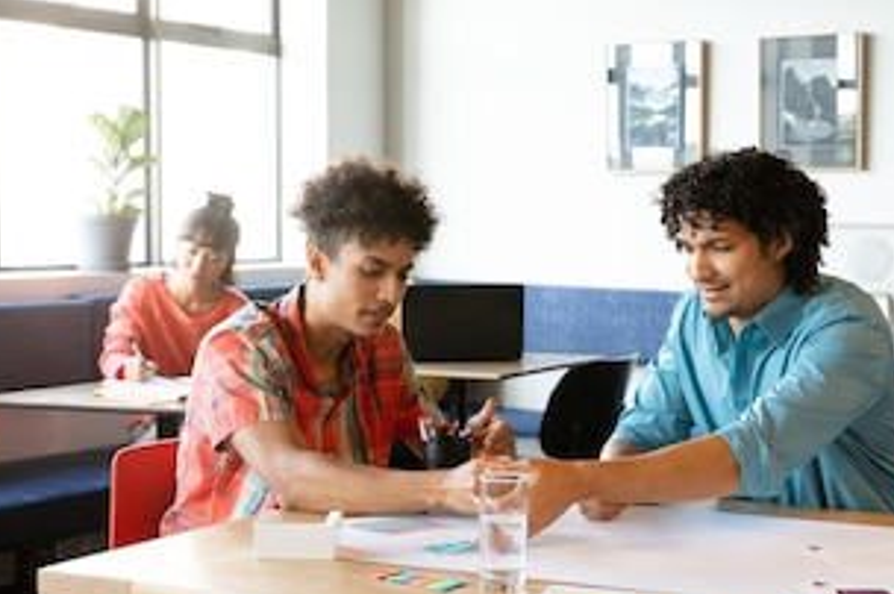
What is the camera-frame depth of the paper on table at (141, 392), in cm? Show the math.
Edge pixels: (94, 394), (190, 391)
Physical size across the view ≈ 27.0 cm
Apparent size = √((190 − 94)² + (394 − 391)²) = 96 px
Focal length ≈ 1680 px
Depth = focal length × physical size ÷ apparent size = 1680 × 27.0 ÷ 96 = 472.5 cm
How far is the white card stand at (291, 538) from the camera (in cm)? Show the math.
Edge pixels: (252, 534), (340, 536)
Physical size across the view ≈ 11.5 cm
Apparent size = √((340 − 252)² + (536 − 534)²) = 88 px
Depth = focal length × physical size ÷ apparent size = 1680 × 11.5 ÷ 88 = 219.5 cm
